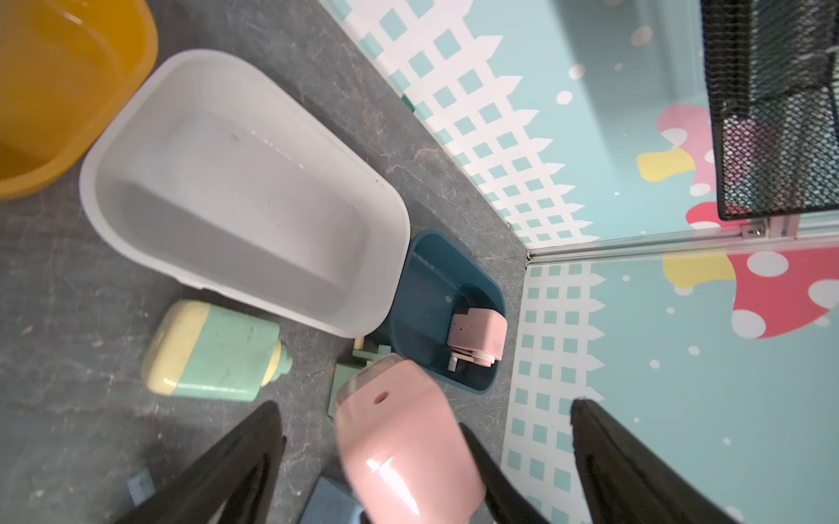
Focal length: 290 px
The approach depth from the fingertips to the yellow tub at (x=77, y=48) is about 19 cm.
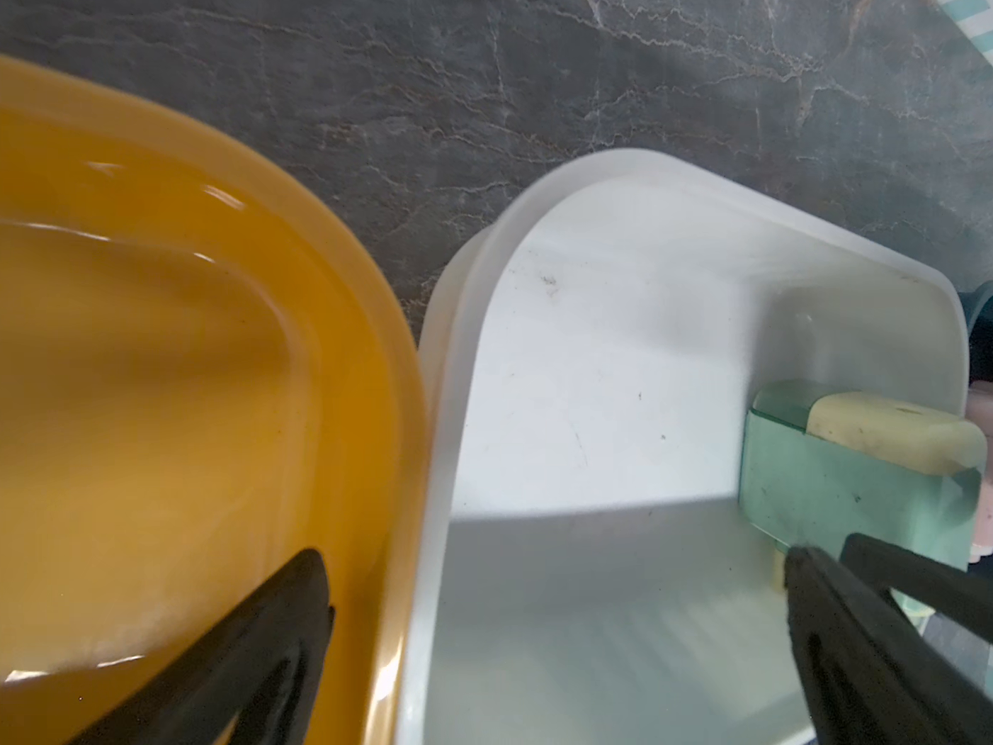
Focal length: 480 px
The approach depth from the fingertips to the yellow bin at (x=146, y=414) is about 3 cm.
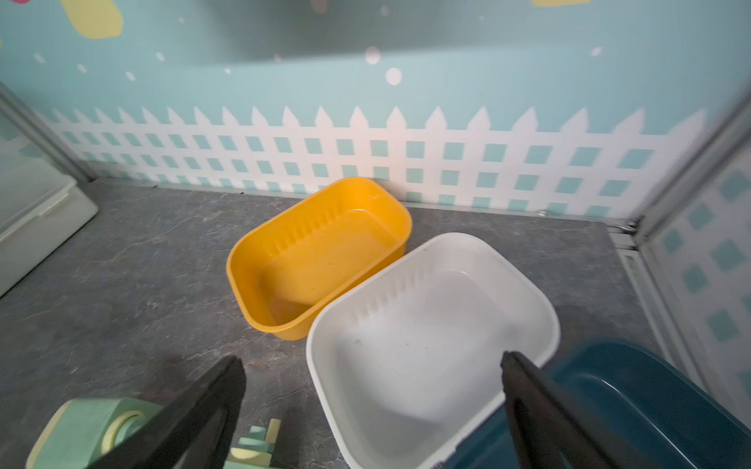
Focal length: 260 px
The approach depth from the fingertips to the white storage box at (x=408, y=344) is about 17 cm.
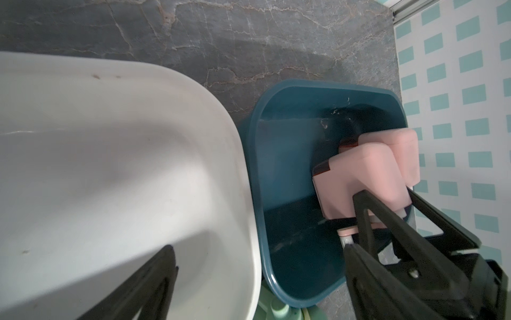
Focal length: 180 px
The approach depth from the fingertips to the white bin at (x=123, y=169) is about 5 cm.
